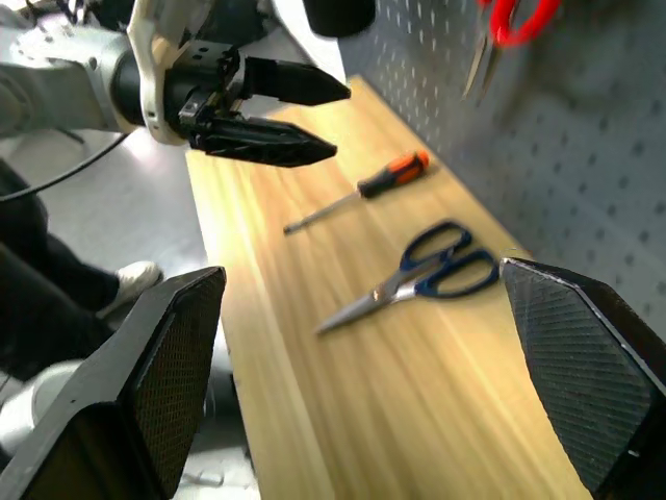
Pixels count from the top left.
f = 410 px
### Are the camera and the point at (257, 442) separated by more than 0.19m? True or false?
True.

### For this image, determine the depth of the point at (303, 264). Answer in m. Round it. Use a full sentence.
The depth of the point at (303, 264) is 0.42m.

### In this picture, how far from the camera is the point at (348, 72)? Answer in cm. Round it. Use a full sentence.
The point at (348, 72) lies at roughly 67cm from the camera.

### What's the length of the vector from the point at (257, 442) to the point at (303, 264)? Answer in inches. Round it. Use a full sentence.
Between the point at (257, 442) and the point at (303, 264), the distance is 7in.

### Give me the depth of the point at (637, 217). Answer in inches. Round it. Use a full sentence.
The point at (637, 217) appears at a camera distance of 10in.

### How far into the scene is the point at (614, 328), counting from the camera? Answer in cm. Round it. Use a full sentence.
Relative to the camera, the point at (614, 328) sits at a depth of 7cm.

